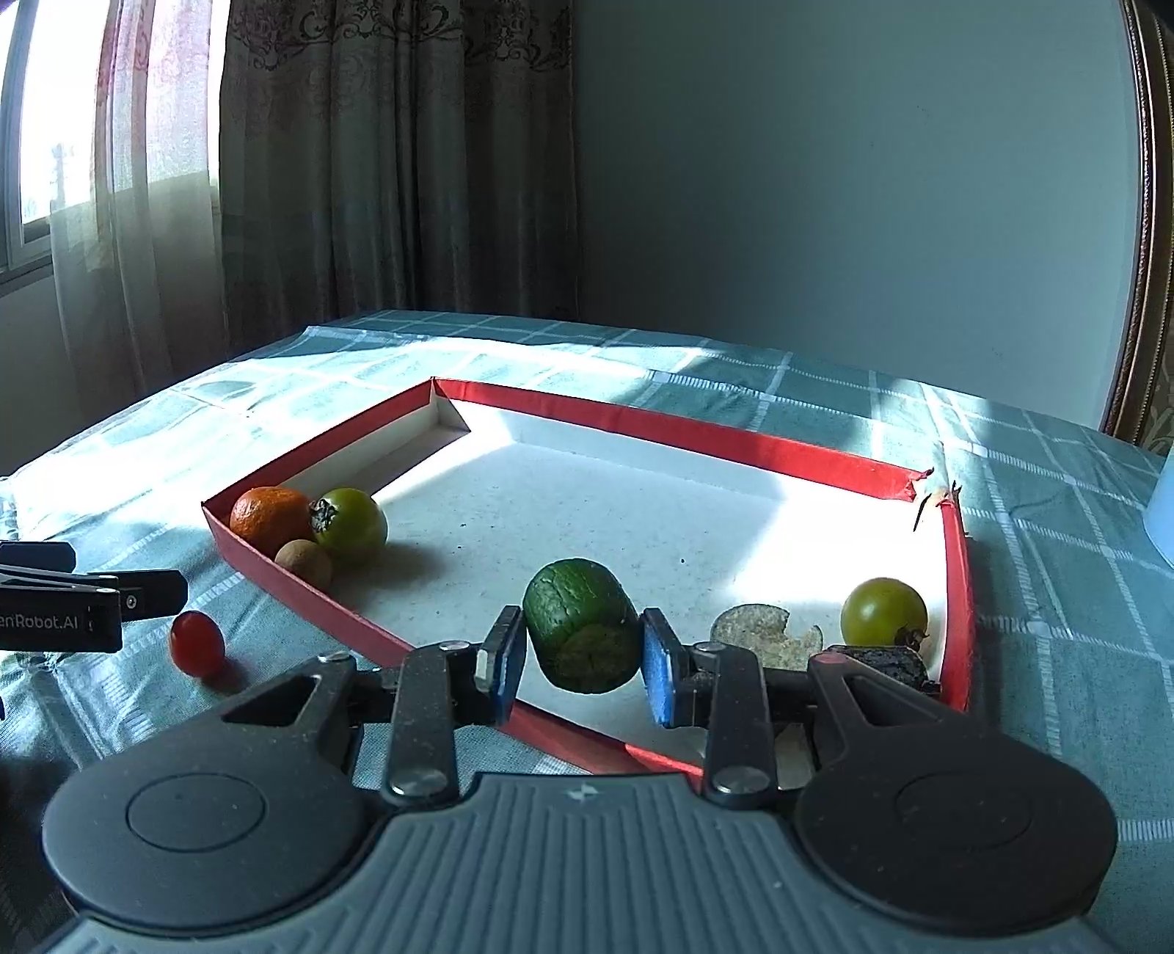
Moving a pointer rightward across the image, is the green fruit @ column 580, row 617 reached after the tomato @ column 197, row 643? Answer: yes
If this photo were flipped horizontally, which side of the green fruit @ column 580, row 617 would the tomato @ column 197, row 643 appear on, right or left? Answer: right
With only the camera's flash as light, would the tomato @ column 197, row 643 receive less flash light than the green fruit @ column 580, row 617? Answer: yes
